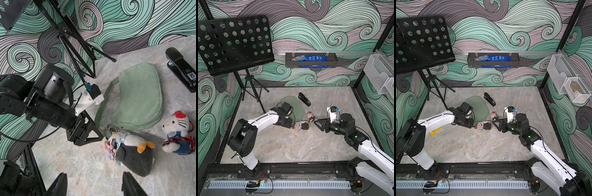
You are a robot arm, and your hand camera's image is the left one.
Give the straight-line distance between the Hello Kitty plush at (176,134) and the tool tip.
A. 6.8 cm
B. 14.9 cm
C. 10.1 cm
D. 22.1 cm
D
